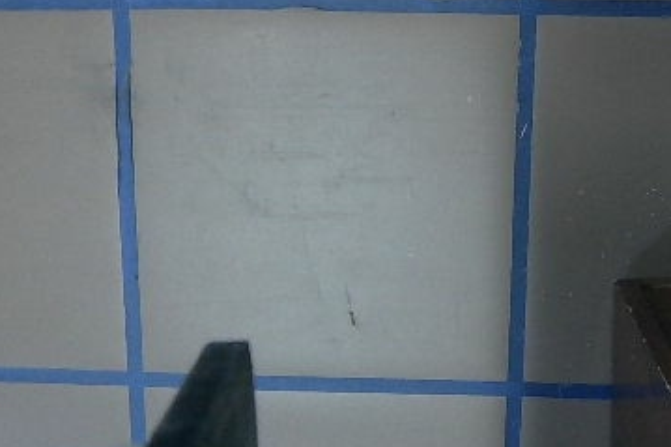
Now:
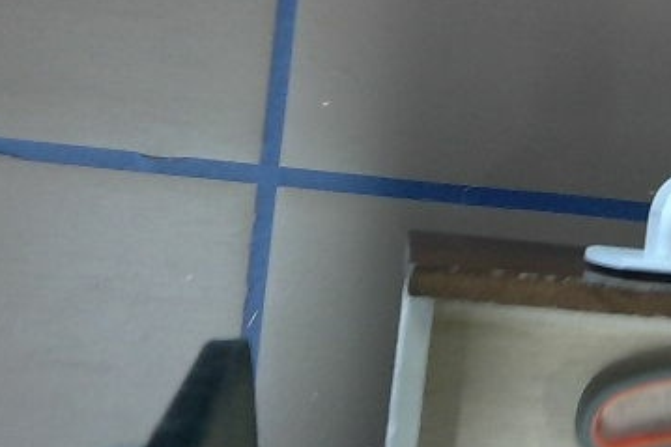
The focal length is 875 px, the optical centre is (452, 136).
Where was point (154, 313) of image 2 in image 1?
[442, 132]
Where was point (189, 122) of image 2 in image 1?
out of view
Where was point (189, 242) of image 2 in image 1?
[467, 69]
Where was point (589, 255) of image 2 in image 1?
out of view
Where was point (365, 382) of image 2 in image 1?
[623, 178]
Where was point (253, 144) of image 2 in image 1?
out of view
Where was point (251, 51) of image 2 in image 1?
out of view
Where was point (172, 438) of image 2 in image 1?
on the gripper
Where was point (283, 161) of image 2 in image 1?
out of view
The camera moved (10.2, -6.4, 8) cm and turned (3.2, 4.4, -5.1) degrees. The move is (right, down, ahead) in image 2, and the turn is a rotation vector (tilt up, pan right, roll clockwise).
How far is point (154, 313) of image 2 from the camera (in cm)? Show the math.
Match in image 1: (442, 132)
Lens distortion: small
With the camera's turn undone = (442, 132) rotated by (-3.2, -4.4, 5.1) degrees = (373, 177)
Parallax in x = 373 − 154 = 219 px
Pixels from centre = 373 − 452 = -79 px
Depth = (focal length × move right − pixels from centre × move ahead) / parallax = (875 × 10.2 − (-79) × 8) / 219 = (8925 − (-632)) / 219 = 9557 / 219 = 43.6 cm
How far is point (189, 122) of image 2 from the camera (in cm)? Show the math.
Match in image 1: out of view, so can't triangulate
Estimated depth ≈ 42.8 cm
